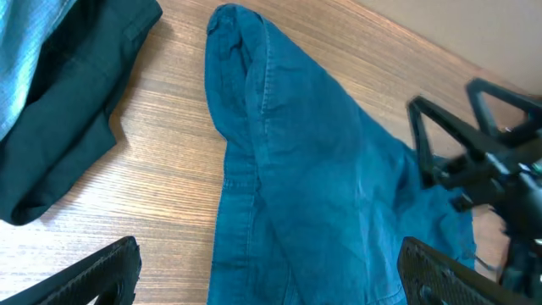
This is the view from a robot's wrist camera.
Q: Looking at the gripper, is the shorts seen at (x=322, y=195) off to its left or its right?
A: right
Q: if the hand moves 4 inches straight ahead, does it still fall short of the shorts seen at (x=322, y=195)
A: yes
